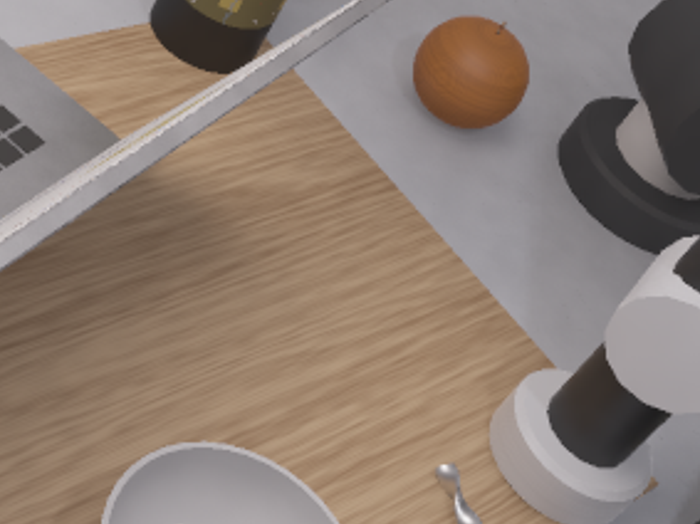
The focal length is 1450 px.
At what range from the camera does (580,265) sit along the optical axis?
38.46 inches

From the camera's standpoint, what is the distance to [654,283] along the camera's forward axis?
73.3cm

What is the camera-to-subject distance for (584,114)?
3.406ft

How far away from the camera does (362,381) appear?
31.93 inches
